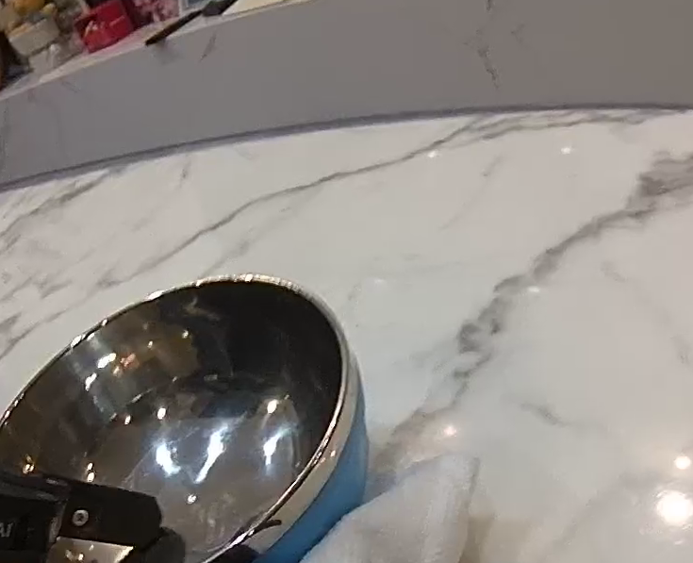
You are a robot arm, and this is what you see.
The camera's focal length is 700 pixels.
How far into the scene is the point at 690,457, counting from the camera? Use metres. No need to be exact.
roughly 0.21 metres
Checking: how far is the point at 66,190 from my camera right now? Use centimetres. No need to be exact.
roughly 63 centimetres
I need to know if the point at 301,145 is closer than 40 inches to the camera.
yes
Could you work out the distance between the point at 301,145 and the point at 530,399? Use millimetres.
roughly 313 millimetres
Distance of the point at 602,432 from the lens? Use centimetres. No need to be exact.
roughly 23 centimetres
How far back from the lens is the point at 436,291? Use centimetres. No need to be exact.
roughly 32 centimetres
